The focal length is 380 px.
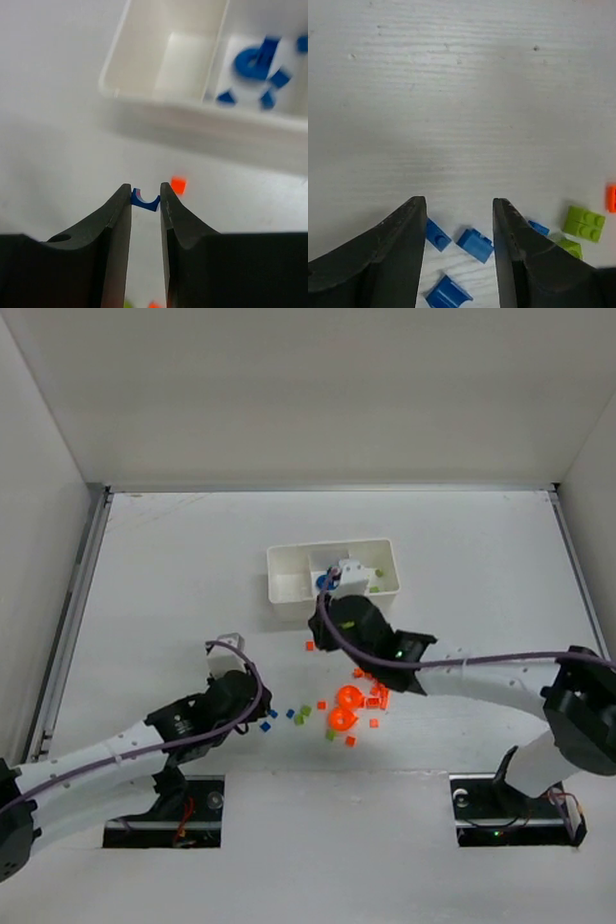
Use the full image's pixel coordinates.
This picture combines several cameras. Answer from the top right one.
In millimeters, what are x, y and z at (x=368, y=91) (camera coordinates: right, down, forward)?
(-42, -28, 172)

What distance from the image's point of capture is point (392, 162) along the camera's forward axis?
17.7cm

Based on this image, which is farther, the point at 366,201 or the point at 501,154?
the point at 501,154

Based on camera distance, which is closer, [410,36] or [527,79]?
[410,36]

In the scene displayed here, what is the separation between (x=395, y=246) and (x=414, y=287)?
0.036 metres

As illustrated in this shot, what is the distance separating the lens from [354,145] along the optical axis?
17.1cm

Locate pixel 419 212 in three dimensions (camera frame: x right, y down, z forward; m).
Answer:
(-0.015, 0.021, 0.135)

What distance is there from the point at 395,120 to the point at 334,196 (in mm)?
44

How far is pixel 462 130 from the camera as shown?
0.187 m

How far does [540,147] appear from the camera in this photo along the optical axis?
20.2cm

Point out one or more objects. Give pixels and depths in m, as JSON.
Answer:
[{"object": "table", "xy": [362, 73], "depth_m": 0.171}, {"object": "green brick", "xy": [583, 222], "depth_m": 0.199}]

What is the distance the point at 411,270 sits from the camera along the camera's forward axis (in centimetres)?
11.9

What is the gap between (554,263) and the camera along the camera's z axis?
0.262 ft

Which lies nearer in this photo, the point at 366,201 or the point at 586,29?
the point at 366,201

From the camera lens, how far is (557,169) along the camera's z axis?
206 millimetres

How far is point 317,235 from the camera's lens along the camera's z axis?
0.547ft

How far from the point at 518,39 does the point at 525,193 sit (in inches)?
3.20

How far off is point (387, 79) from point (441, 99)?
27 millimetres
